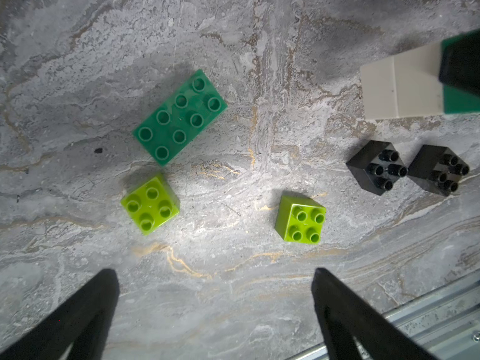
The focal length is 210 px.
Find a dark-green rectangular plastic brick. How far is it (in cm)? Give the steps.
Position in the image: (195, 104)
Edges: (147, 150), (214, 87)
Span in the image = √((214 − 147)² + (150 − 87)²) = 92 px
True span ≈ 6.0 cm
Distance from the camera = focal length × true span / span in the image = 210 × 6.0 / 92 = 13.7 cm
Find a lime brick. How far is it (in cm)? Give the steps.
Position in the image: (152, 204)
Edges: (140, 187), (164, 222)
Span in the image = √((164 − 140)² + (222 − 187)²) = 42 px
True span ≈ 3.0 cm
Distance from the camera = focal length × true span / span in the image = 210 × 3.0 / 42 = 15.0 cm
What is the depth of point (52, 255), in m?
0.166
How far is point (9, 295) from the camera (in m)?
0.167
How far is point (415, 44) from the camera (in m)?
0.176
